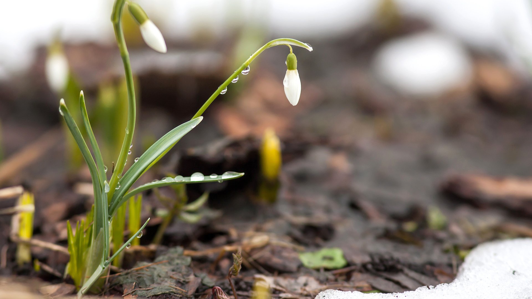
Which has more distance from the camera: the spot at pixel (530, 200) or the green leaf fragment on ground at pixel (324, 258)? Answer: the spot at pixel (530, 200)
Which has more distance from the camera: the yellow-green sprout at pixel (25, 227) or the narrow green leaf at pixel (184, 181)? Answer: the yellow-green sprout
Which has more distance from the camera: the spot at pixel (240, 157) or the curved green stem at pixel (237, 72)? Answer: the spot at pixel (240, 157)
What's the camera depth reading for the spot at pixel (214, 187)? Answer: 9.7 inches
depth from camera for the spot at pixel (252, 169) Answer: 10.0 inches
